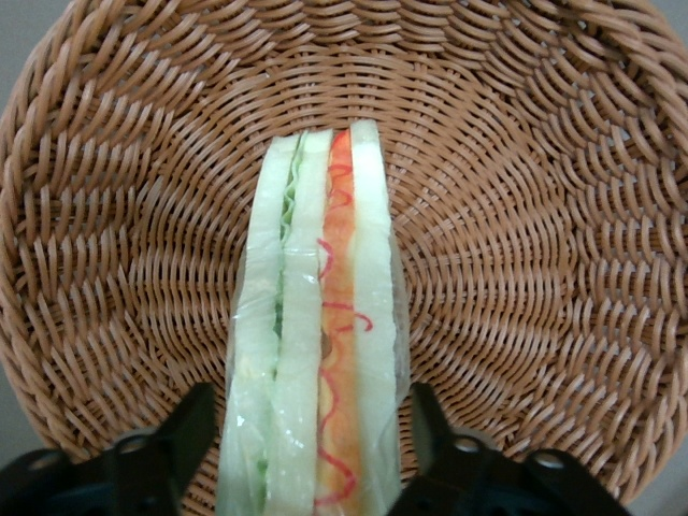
- Where in the image can you see a sandwich?
- x=312, y=430
- How far apart, point to point, are pixel x=317, y=135 and pixel x=532, y=459? (in metres)
- 0.132 m
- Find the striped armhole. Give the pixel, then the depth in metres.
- Can't see any striped armhole
